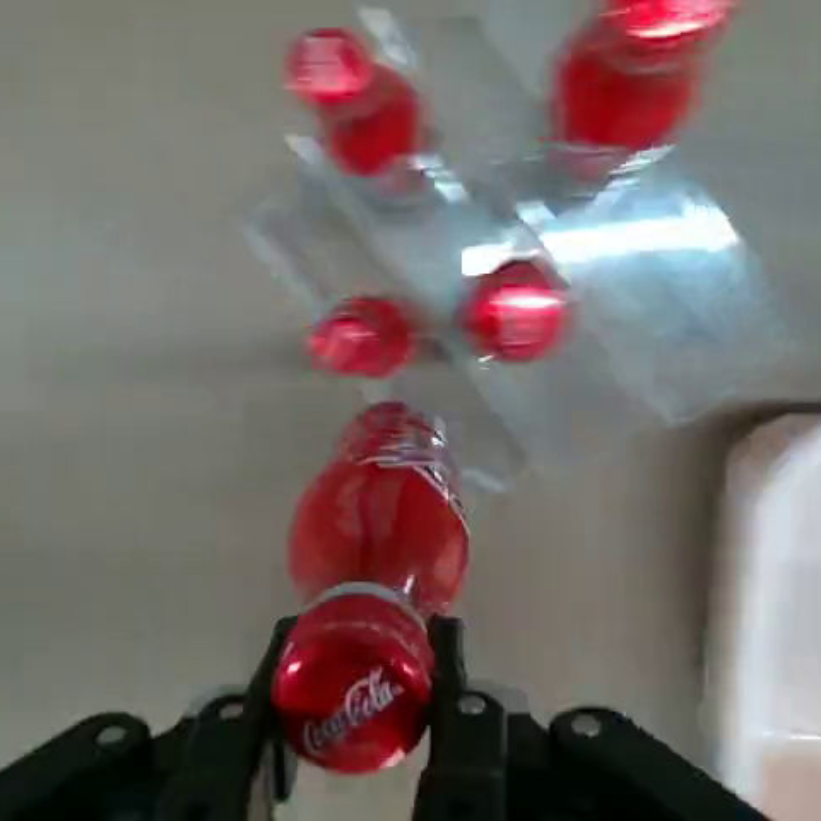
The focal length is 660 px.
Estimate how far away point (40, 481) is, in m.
0.615
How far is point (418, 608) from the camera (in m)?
0.160
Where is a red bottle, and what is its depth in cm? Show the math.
Pixel: (378, 537)
Opposite edges: (290, 567), (448, 606)
Span in the image = sqrt((448 - 290)^2 + (606 - 567)^2) = 163 px
Actual span ≈ 4.4 cm
Depth = focal length * actual span / span in the image = 660 * 4.4 / 163 = 17.8 cm
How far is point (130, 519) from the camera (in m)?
0.605
